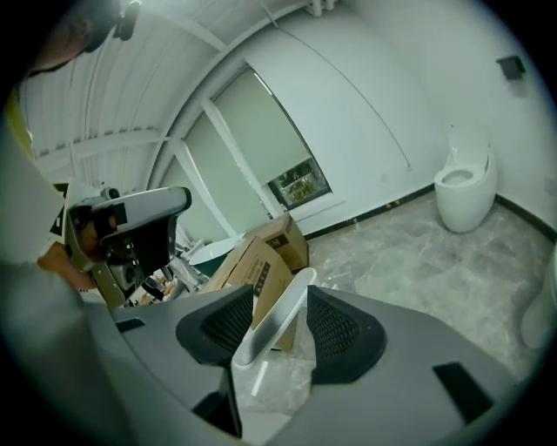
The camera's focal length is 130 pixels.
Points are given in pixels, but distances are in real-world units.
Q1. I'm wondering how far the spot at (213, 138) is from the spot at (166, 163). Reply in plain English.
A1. Looks like 1.37 meters.

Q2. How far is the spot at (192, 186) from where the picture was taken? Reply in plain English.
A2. I'd say 2.16 meters.

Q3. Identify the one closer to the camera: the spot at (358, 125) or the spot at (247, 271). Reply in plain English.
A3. Looks like the spot at (247, 271).

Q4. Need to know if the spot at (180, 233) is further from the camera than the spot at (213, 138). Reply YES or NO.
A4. YES

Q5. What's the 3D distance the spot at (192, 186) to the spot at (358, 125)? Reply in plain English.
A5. approx 2.67 meters

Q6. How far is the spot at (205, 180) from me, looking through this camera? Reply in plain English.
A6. 2.00 meters from the camera.

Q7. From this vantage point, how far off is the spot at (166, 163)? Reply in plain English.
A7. It's roughly 2.04 meters from the lens.

